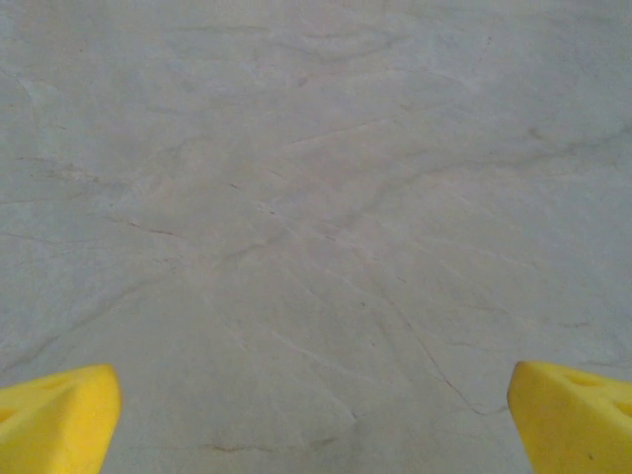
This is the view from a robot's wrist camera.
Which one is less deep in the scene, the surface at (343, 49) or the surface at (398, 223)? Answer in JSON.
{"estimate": "surface at (398, 223)"}
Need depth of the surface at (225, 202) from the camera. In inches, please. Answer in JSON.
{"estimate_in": 8.0}
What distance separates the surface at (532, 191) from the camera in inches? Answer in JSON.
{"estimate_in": 7.9}
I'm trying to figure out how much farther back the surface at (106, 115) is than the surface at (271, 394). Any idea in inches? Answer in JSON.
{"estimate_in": 3.2}
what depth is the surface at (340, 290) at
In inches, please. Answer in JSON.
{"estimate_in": 7.0}
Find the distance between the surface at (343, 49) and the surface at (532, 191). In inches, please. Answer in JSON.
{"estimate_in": 6.0}
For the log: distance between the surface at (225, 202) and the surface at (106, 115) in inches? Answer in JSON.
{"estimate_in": 4.2}
